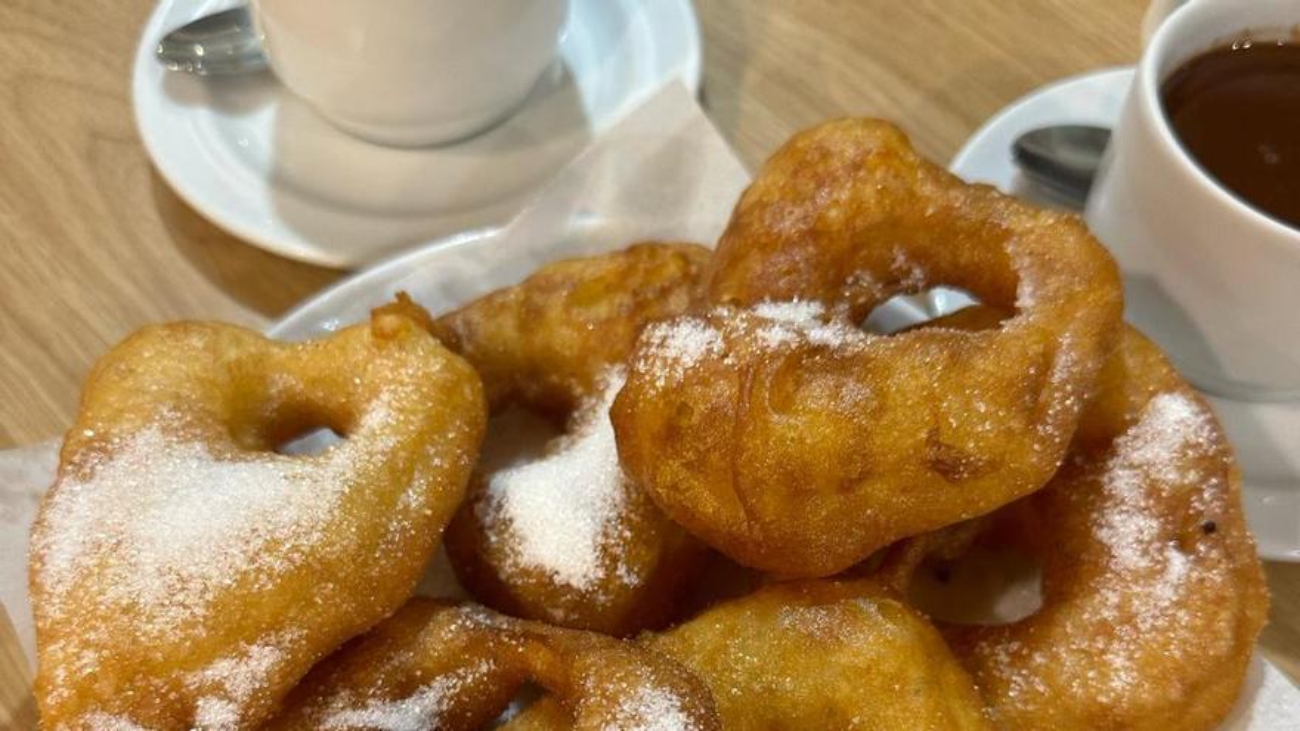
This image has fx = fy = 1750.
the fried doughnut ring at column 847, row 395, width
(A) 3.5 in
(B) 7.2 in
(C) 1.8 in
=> (A)
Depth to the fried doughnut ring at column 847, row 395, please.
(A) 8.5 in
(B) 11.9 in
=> (B)
